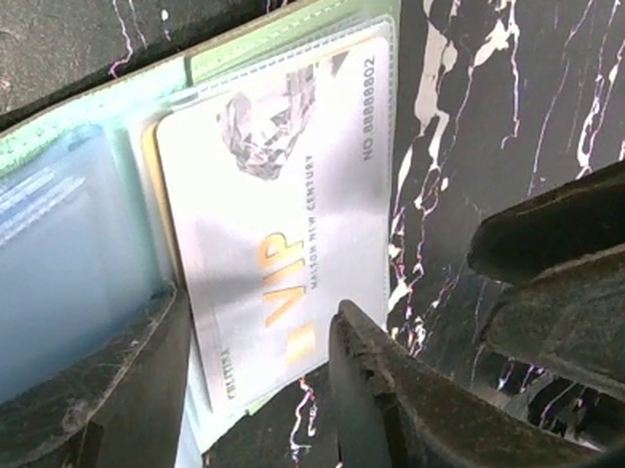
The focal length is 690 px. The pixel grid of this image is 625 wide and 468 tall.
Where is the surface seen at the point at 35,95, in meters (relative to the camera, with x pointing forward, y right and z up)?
(0.107, -0.044, 0.022)

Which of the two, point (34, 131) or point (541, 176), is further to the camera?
point (541, 176)

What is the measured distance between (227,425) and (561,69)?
0.175 meters

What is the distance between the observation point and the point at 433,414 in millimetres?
85

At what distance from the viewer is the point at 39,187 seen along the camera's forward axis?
0.110m

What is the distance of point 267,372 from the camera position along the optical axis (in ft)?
0.572

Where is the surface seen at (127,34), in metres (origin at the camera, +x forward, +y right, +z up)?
(0.116, -0.032, 0.034)

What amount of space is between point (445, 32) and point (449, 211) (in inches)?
2.59

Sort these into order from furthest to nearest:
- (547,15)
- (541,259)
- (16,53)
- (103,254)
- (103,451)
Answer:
1. (547,15)
2. (541,259)
3. (103,254)
4. (16,53)
5. (103,451)

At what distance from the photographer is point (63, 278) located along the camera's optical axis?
12.0cm

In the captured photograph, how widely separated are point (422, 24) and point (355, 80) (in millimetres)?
44

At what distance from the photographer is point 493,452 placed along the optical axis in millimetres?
70

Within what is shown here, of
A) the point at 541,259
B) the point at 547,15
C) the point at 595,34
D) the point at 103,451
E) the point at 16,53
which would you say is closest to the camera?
the point at 103,451

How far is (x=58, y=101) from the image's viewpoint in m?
0.111

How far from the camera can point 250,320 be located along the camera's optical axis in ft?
0.527

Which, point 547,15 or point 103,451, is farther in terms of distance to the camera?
point 547,15

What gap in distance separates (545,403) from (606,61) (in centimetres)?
22.4

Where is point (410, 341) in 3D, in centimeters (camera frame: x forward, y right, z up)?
(25.2, 3.4, -3.8)

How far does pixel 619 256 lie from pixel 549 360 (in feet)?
0.077

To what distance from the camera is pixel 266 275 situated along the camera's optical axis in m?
0.157

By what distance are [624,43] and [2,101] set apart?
10.46 inches

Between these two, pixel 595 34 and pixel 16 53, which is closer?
pixel 16 53

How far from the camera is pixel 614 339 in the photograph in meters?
0.132
